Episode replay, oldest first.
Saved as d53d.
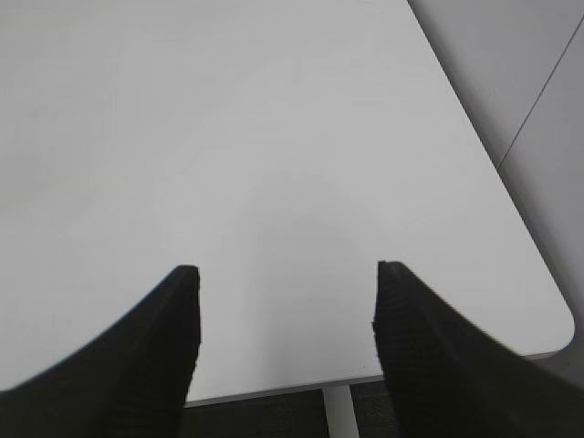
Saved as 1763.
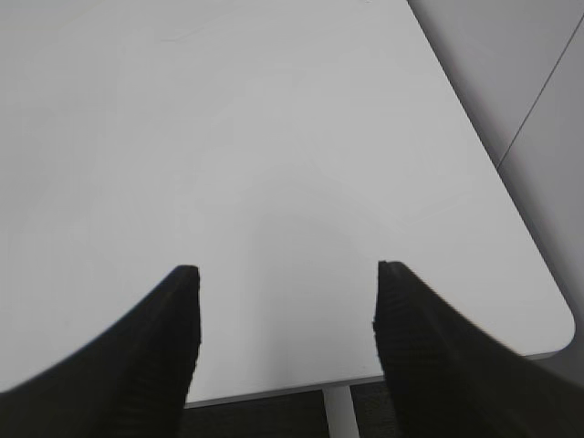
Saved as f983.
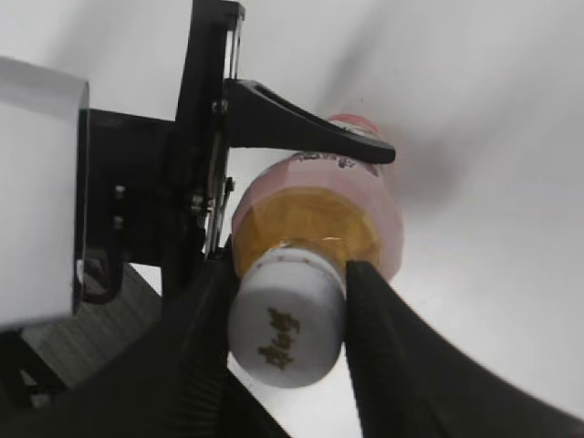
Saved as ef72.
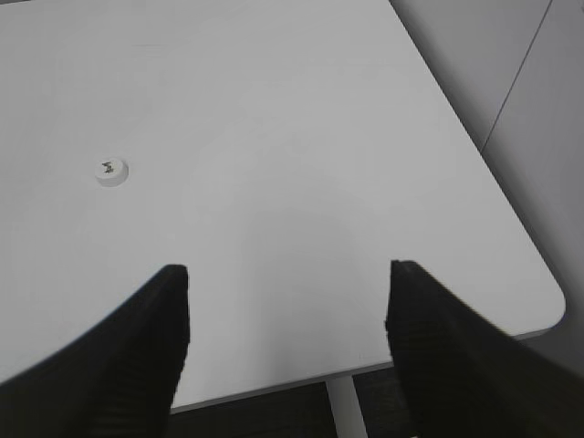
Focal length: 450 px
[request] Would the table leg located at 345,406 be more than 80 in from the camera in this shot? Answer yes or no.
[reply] no
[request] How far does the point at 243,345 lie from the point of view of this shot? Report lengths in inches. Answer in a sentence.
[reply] The camera is 13.4 in from the point at 243,345.
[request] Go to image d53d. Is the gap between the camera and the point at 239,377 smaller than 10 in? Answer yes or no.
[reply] no
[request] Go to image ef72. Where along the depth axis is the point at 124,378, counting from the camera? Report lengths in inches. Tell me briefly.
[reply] Close to 3.1 in.
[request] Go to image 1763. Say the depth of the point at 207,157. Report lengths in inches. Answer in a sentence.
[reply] That's 18.0 in.
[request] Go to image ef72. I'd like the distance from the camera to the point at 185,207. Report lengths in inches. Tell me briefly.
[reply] Looks like 16.5 in.
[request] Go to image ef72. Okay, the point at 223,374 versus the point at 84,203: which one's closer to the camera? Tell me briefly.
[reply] the point at 223,374
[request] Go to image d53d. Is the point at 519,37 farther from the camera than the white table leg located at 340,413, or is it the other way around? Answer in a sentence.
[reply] It would be the white table leg located at 340,413.
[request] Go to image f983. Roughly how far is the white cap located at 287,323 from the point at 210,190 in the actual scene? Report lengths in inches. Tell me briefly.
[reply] Somewhere around 3.4 in.
